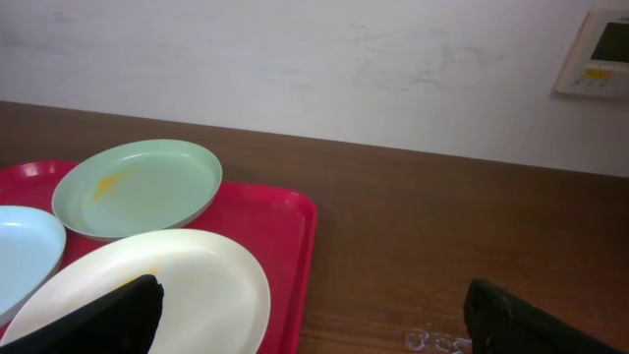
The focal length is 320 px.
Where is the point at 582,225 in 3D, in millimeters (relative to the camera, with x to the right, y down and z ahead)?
(378, 70, 441)

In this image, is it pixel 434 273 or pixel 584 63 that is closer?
pixel 434 273

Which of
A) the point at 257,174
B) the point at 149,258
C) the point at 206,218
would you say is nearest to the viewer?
the point at 149,258

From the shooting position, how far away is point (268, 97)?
59.8 centimetres

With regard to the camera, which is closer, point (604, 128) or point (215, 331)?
point (215, 331)

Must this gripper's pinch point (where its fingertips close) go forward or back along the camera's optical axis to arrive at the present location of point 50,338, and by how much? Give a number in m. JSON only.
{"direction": "back", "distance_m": 0.036}

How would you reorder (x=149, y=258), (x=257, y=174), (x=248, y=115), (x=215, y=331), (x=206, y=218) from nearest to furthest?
(x=215, y=331) < (x=149, y=258) < (x=206, y=218) < (x=257, y=174) < (x=248, y=115)

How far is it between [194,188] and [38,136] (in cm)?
35.8

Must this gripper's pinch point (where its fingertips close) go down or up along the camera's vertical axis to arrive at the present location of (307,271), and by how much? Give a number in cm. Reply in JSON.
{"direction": "down", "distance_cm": 5.8}

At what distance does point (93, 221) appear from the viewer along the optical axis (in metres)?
0.353

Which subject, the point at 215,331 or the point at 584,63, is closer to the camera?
the point at 215,331

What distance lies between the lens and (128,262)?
30.0 centimetres

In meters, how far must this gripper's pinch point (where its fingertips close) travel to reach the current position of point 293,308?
0.206

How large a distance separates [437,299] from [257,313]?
176mm

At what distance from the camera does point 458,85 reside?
54.7 cm

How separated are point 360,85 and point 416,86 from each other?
9.7 centimetres

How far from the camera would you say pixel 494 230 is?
416 mm

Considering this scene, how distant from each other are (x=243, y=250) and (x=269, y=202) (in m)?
0.113

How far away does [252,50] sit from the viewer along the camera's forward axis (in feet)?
1.833

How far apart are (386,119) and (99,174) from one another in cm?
46.4

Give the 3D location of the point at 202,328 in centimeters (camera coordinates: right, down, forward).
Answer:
(-8.9, 12.6, 26.1)

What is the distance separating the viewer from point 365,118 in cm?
59.5

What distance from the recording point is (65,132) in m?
0.565

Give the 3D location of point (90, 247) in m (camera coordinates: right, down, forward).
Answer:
(-0.228, 0.074, 0.326)

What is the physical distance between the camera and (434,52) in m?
0.525

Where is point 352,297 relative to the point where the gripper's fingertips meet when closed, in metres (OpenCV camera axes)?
(0.040, 0.083, 0.213)

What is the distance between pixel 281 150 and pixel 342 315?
337 mm
